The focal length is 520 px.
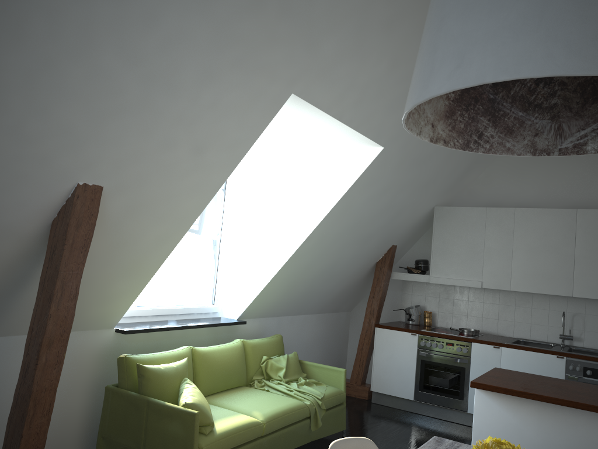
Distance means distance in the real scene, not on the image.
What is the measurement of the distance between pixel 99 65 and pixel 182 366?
87.3 inches

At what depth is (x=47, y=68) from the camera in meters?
2.14

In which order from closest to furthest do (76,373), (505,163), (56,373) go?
(56,373) → (76,373) → (505,163)

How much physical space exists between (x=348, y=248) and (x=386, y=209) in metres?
0.58

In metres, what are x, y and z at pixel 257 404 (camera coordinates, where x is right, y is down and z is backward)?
(-0.32, 1.38, -3.97)

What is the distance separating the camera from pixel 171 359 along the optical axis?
12.6 feet

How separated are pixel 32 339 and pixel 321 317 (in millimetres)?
4106

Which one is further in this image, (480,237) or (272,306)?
(480,237)

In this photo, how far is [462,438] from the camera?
5.03 metres

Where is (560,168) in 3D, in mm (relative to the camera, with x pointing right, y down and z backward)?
(2983, -642, -5898)

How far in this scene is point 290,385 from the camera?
15.2 ft

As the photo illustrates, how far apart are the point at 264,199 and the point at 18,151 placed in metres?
2.83

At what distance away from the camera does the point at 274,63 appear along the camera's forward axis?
2911mm

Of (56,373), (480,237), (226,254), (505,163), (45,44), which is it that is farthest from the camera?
(505,163)

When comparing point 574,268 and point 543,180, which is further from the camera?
point 543,180

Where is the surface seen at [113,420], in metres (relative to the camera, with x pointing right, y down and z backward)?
(-1.24, 1.31, -3.46)

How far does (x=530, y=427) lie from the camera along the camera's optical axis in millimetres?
3071

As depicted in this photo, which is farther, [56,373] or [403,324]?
[403,324]

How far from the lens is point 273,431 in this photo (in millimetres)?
3845

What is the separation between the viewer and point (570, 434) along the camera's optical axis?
2958 millimetres

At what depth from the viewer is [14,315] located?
121 inches

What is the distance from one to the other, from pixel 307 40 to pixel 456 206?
13.5 ft

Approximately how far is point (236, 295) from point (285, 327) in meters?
0.94
